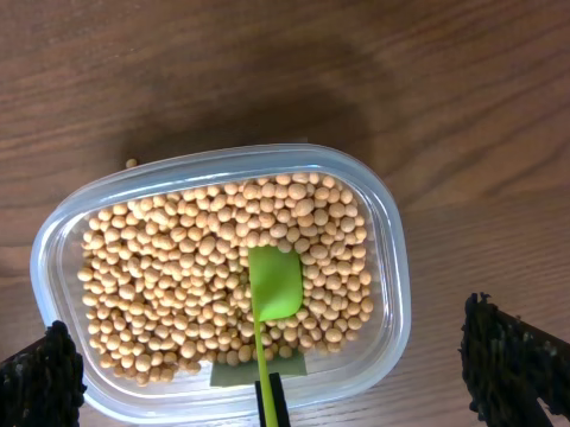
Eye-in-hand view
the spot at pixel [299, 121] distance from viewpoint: 218 mm
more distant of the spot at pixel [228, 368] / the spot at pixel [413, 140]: the spot at pixel [413, 140]
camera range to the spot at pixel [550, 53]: 216 mm
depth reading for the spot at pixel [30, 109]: 210 mm
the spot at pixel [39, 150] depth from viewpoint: 216 mm
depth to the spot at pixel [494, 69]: 216 mm
